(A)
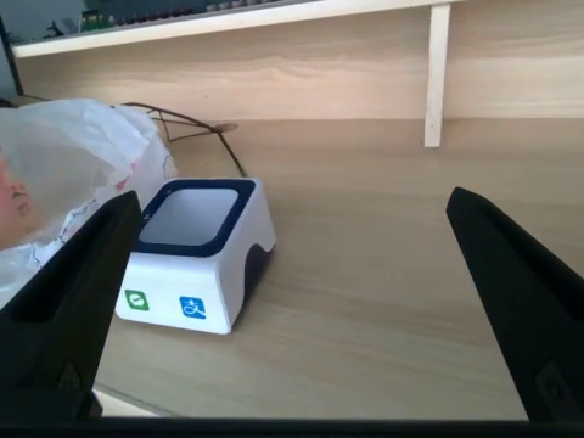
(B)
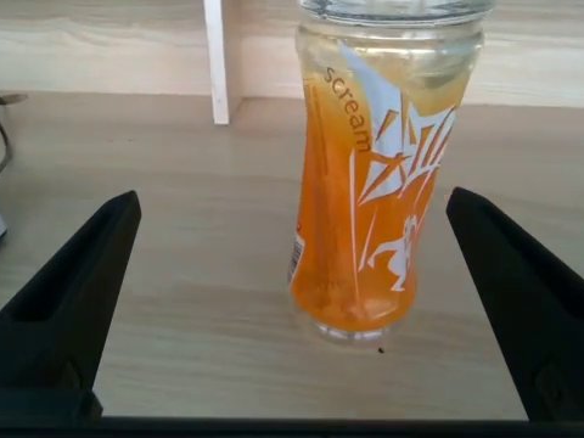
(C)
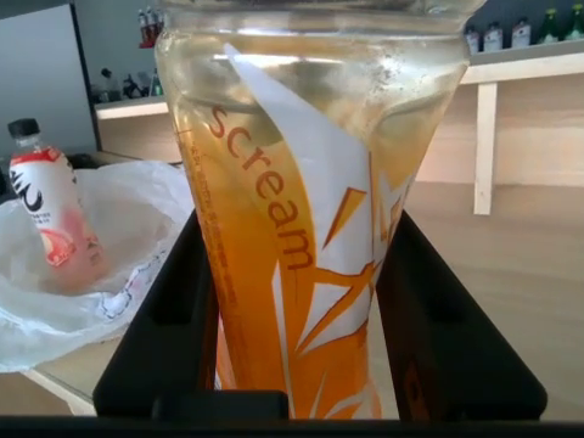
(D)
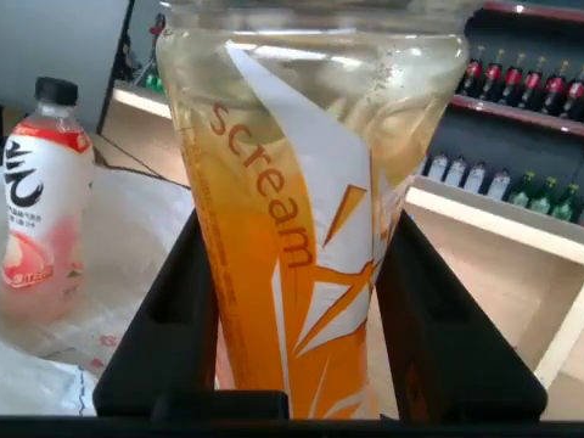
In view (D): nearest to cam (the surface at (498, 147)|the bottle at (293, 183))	bottle at (293, 183)
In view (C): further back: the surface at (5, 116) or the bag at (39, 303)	surface at (5, 116)
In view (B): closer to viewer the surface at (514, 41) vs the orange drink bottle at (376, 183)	orange drink bottle at (376, 183)
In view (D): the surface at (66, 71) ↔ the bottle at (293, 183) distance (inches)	28
